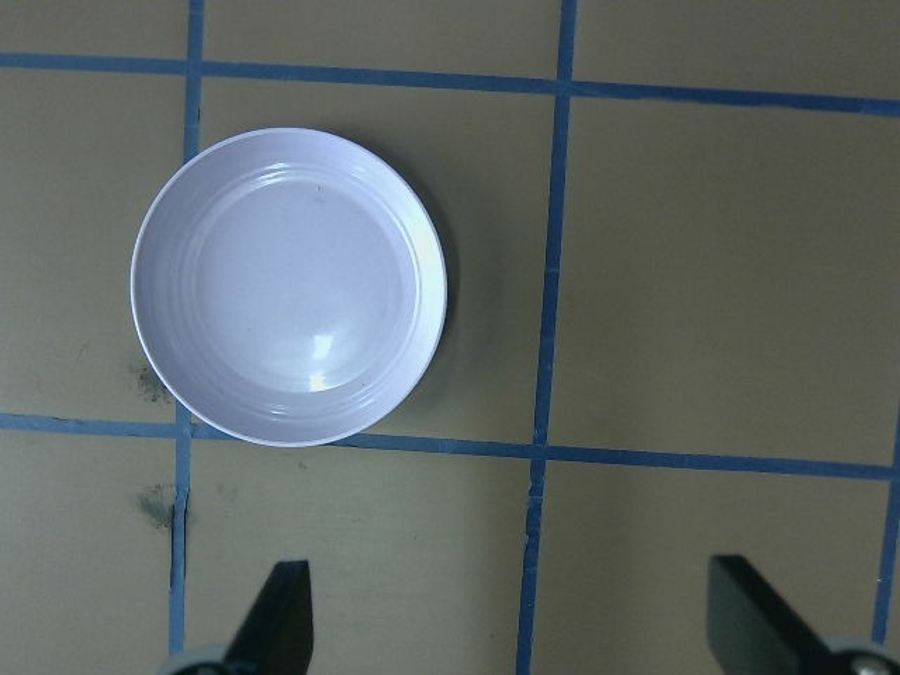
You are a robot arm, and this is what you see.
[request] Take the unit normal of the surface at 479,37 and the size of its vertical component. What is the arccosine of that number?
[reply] 0°
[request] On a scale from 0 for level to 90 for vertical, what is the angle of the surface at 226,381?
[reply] 27°
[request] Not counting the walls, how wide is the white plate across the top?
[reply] 19.2 centimetres
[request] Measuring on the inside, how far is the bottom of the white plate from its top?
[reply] 2.3 centimetres
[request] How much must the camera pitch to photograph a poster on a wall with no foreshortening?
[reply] 86°
